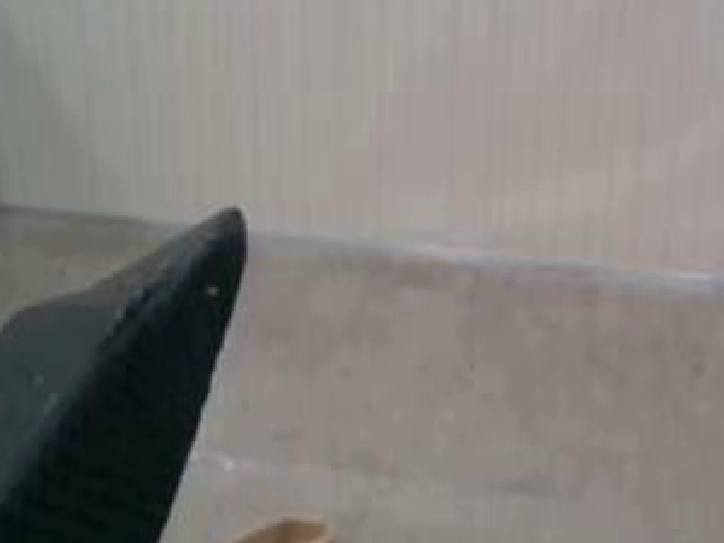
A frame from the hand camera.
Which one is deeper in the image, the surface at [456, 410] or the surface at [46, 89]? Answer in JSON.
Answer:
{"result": "surface at [46, 89]"}
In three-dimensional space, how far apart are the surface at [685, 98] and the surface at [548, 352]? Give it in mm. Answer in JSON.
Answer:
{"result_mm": 315}
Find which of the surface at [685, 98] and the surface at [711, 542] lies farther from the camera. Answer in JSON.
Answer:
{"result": "surface at [685, 98]"}
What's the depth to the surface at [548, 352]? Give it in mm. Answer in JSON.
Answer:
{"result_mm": 897}
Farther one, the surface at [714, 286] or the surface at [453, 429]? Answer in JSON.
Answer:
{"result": "surface at [714, 286]"}
